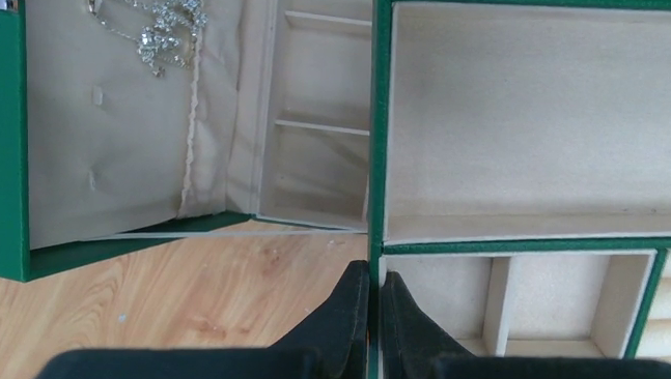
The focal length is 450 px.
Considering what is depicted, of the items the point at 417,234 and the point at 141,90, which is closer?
the point at 417,234

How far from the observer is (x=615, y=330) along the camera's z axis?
0.14 m

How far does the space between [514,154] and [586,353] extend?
7.9 cm

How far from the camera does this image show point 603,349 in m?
0.14

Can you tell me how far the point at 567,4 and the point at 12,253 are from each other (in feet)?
0.67

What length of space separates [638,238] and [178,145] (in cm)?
24.4

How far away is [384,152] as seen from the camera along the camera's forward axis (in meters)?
0.12

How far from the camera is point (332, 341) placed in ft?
0.26

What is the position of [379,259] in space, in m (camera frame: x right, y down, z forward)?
(0.012, 0.019, 0.122)

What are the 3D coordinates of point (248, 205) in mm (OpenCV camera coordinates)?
(-63, 12, 337)

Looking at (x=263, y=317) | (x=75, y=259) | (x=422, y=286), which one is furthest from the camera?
(x=263, y=317)

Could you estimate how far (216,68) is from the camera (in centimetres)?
29.7

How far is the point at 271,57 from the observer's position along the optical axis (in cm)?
32.3

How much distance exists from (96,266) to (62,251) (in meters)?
0.23

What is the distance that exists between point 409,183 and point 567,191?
0.05 m

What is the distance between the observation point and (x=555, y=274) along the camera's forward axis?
14.6 cm

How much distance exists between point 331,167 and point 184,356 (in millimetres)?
348

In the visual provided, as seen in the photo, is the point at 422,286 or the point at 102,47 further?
the point at 102,47

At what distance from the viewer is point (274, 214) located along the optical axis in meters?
0.34

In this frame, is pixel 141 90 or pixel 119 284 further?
pixel 119 284

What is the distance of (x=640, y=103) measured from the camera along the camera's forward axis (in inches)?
4.93

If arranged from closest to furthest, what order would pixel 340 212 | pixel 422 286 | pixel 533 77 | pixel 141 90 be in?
pixel 533 77 → pixel 422 286 → pixel 141 90 → pixel 340 212

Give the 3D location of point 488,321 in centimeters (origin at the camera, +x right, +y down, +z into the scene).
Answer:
(5.3, 4.6, 14.8)
